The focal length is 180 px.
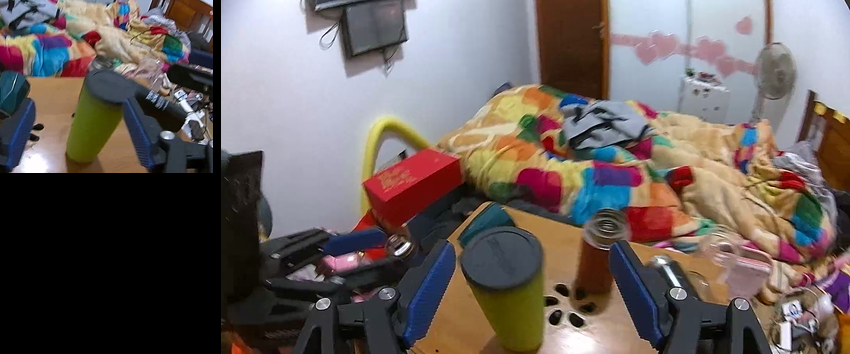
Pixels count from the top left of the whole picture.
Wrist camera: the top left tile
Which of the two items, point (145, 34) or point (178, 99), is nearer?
point (178, 99)

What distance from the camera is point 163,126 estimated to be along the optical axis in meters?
0.432

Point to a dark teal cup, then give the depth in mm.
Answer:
(9,97), 289 mm

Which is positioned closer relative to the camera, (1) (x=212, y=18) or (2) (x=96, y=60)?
(2) (x=96, y=60)

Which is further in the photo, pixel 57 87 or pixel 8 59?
pixel 8 59

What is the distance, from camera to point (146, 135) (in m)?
0.092

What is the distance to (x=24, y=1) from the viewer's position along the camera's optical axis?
0.785 m

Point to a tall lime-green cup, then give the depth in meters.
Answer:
(94, 126), 0.219 meters

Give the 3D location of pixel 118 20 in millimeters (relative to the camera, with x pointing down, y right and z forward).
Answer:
(-440, 90, 1122)

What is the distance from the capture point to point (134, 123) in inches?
4.24

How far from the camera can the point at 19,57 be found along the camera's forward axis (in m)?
0.550

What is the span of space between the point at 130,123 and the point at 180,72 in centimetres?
6.4

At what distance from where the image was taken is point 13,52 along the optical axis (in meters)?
0.538

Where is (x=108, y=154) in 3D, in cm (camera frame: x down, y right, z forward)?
(14.0, 0.9, 33.9)

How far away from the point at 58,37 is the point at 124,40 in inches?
13.09

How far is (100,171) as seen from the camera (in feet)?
0.998

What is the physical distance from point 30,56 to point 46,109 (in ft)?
0.945

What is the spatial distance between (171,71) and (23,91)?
287 millimetres

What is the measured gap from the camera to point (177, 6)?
57.78 inches

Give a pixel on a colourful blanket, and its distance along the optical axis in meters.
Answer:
(29, 43), 0.588 meters
